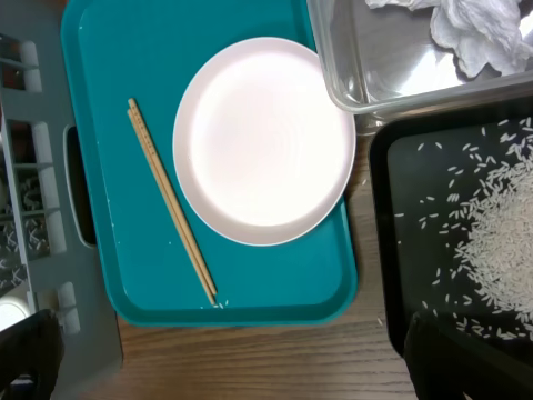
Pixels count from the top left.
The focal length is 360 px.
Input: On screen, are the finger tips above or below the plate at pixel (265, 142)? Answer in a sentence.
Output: The finger tips appear below the plate at pixel (265, 142) in the image.
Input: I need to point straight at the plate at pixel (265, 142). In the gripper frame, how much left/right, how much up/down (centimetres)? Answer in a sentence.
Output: It's 3.0 centimetres right and 2.4 centimetres down in the gripper's frame.
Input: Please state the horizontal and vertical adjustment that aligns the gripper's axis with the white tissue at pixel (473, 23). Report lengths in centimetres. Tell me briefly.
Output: Shift 15.3 centimetres right and 7.8 centimetres up.
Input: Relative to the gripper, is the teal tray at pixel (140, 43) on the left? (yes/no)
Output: Yes.
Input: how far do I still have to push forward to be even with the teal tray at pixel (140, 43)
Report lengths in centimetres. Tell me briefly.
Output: Roughly 37.3 centimetres.
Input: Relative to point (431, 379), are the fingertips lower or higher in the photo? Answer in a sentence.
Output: In the photo, the fingertips appear higher than point (431, 379).
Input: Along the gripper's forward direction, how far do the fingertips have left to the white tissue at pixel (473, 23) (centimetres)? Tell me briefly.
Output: Estimated 18.3 centimetres.
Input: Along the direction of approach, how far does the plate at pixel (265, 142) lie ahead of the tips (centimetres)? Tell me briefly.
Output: About 26.7 centimetres, forward only.
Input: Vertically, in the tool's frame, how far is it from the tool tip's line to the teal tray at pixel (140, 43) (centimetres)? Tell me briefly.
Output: Moving 6.2 centimetres up aligns it.
